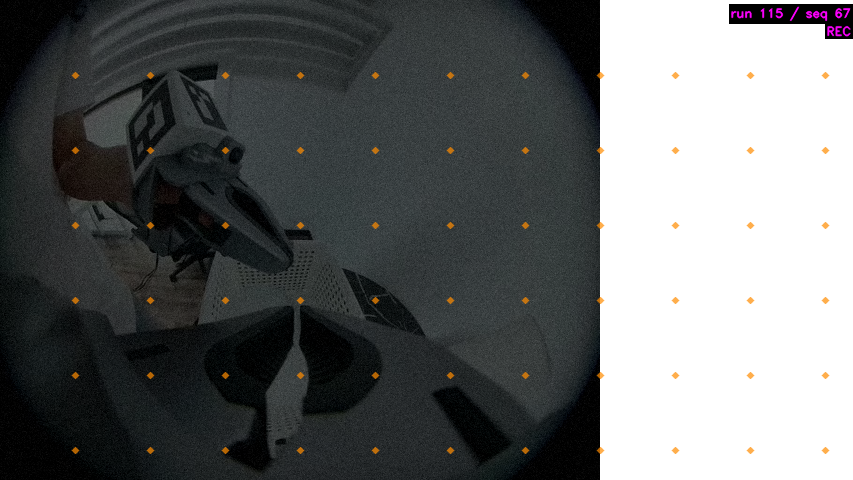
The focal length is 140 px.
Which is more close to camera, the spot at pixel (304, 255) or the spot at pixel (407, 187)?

the spot at pixel (304, 255)

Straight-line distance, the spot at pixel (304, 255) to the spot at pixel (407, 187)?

0.511 m

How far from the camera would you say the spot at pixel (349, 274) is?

0.557 m

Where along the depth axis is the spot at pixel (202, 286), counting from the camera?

1.069 m

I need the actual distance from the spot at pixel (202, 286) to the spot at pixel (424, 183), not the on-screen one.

1.619 m

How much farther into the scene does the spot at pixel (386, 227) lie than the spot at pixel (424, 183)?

0.166 m

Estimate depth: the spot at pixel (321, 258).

0.361 m

